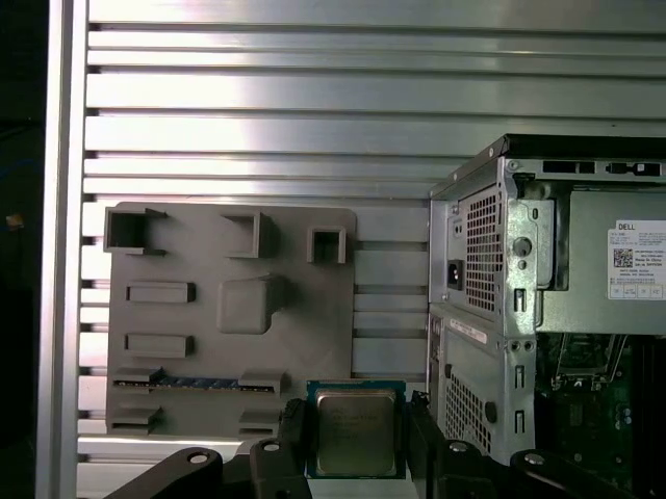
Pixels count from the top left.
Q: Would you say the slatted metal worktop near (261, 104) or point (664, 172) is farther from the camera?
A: The slatted metal worktop near (261, 104).
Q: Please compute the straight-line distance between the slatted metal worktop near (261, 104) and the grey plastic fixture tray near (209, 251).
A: 5.6 inches.
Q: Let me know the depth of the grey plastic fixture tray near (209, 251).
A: 14.6 inches.
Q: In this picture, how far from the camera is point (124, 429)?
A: 13.6 inches.
